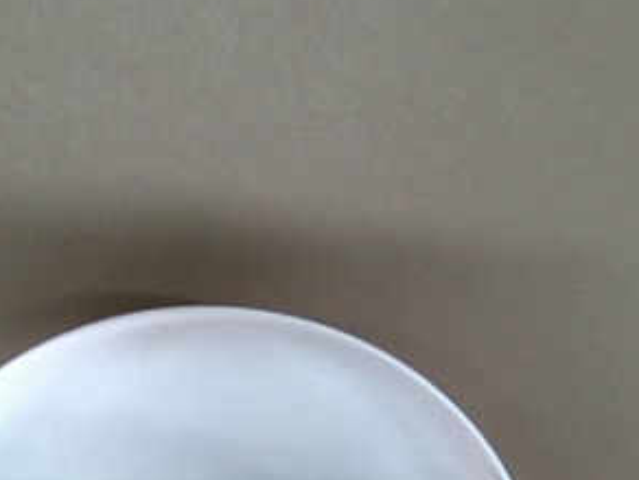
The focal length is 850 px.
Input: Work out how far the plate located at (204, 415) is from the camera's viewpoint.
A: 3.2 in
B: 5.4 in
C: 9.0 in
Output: C
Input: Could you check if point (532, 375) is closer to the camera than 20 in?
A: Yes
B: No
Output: A
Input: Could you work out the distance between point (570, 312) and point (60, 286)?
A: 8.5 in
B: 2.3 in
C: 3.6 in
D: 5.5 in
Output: D
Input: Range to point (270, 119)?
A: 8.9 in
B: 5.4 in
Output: A
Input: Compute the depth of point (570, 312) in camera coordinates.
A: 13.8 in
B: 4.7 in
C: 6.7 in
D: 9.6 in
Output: D
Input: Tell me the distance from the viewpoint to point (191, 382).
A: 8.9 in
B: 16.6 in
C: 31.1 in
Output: A
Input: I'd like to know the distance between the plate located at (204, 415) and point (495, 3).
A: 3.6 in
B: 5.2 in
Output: B
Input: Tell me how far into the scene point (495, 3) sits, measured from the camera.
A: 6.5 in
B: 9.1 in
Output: B
